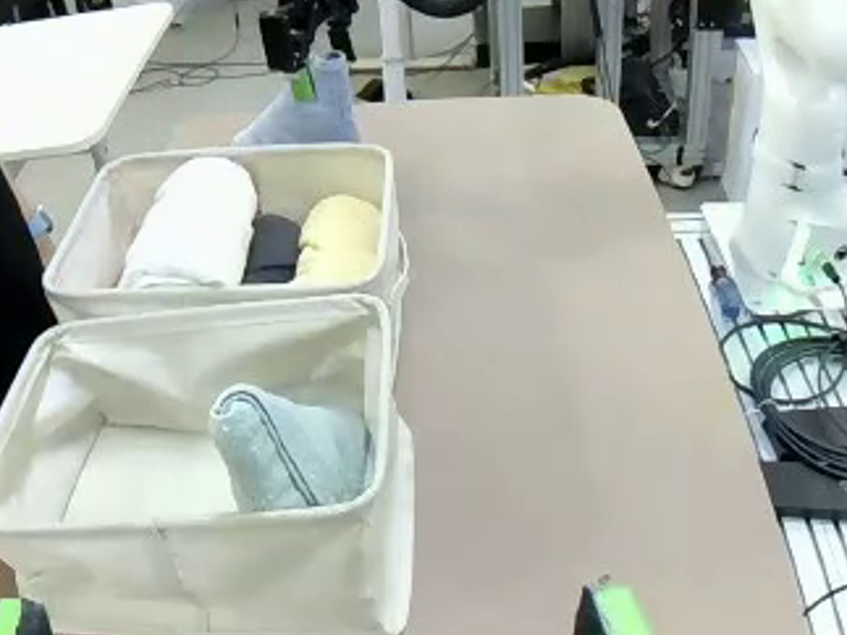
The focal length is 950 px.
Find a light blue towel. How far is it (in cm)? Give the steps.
Location: (297, 455)
Edge pixels: (289, 402), (289, 507)
Size in pixels = 507 - 402 = 105 px
Real size ≈ 6.2 cm
Depth = focal length × real size / size in pixels = 950 × 6.2 / 105 = 56.1 cm
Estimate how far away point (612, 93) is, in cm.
235.5
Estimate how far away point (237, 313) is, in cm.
71.6
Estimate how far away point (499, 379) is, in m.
0.81
